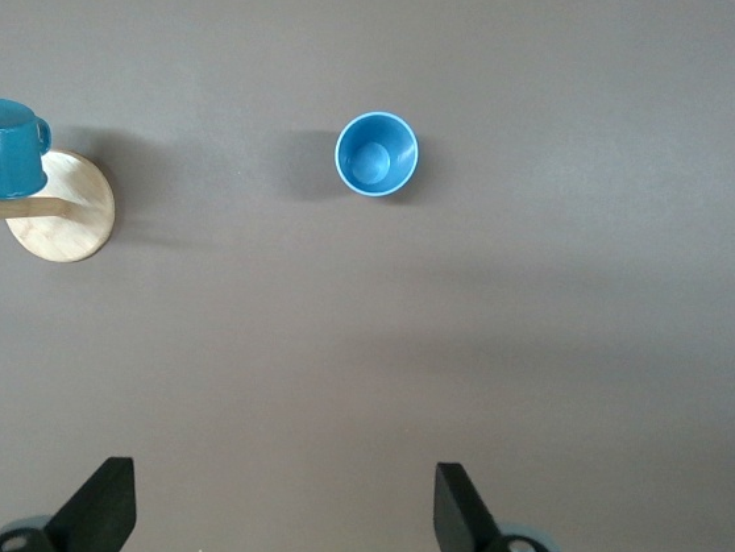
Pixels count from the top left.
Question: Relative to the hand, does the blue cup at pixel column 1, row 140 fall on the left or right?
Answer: left

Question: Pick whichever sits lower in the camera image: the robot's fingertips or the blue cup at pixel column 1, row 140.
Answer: the robot's fingertips

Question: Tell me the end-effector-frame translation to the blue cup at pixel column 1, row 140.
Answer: left 26.5 cm; up 17.5 cm; forward 29.2 cm

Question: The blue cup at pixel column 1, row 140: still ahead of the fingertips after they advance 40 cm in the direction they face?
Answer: no

